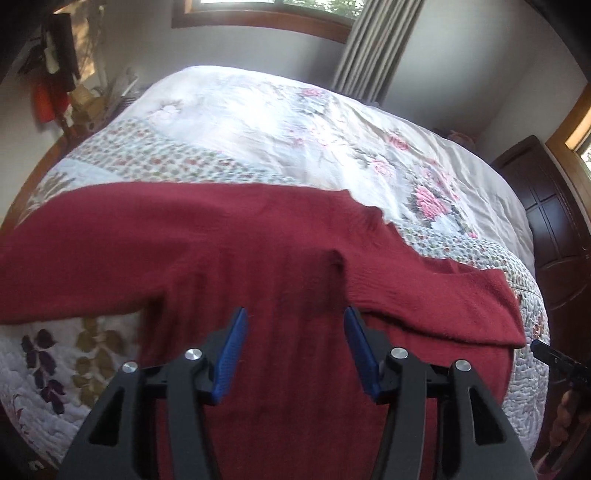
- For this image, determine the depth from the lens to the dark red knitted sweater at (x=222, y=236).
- 20.4 cm
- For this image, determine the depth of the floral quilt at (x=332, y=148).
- 64.5 cm
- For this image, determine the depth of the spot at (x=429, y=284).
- 25.8 cm
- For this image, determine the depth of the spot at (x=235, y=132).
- 62.3 cm
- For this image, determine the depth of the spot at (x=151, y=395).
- 6.0 cm
